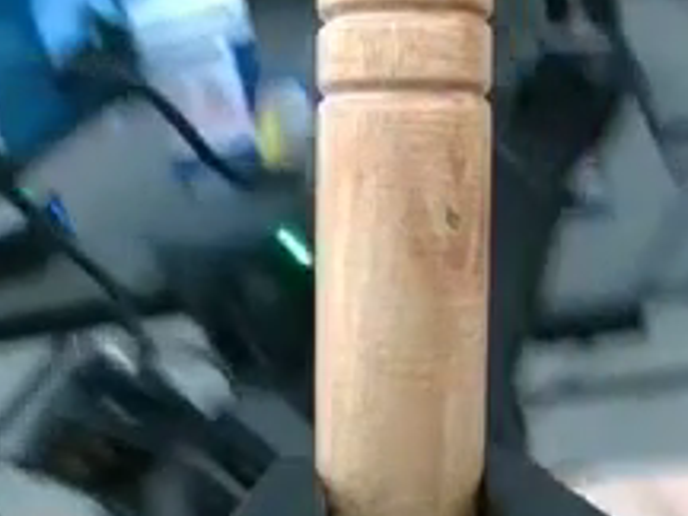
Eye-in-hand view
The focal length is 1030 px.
how far apart the surface at column 36, row 119 and the surface at column 285, row 246
Report lengths in cm.
=> I get 51.5 cm.
I'd like to know the distance between the surface at column 100, row 173 and the surface at column 469, row 297. Report lengths in cm.
=> Roughly 114.3 cm in a straight line.
Can you tell how far the surface at column 469, row 297 is from the camera in cm?
=> That's 9.6 cm.
Camera distance of the surface at column 285, row 246 in cm?
=> 41.5 cm, roughly.
Which is further off, the surface at column 396, row 460 or the surface at column 1, row 62?
=> The surface at column 1, row 62 is more distant.
Distance of the surface at column 58, row 14 from the lens in cm?
=> Approximately 91.7 cm.
